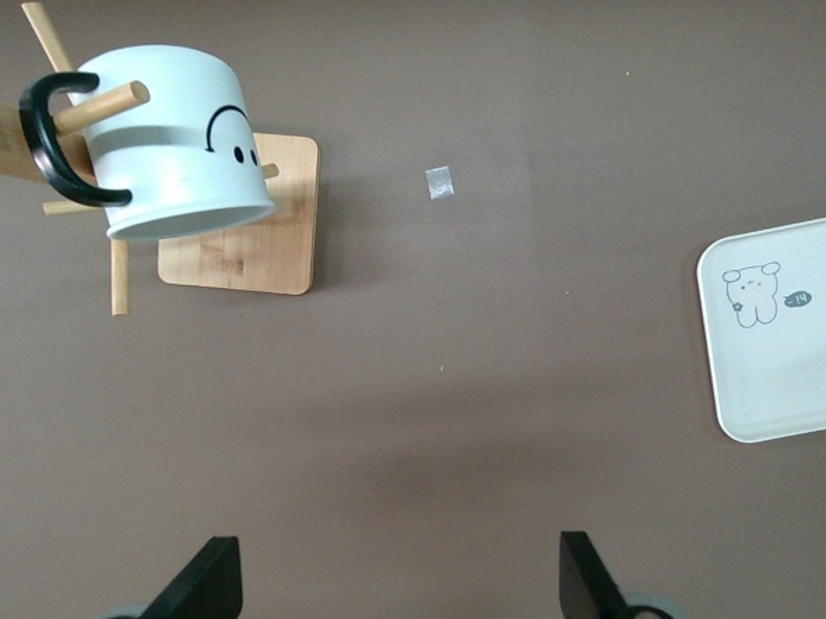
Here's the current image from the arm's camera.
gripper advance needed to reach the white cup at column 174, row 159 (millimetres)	127
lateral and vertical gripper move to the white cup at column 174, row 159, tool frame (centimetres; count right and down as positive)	[-12.6, -14.6]
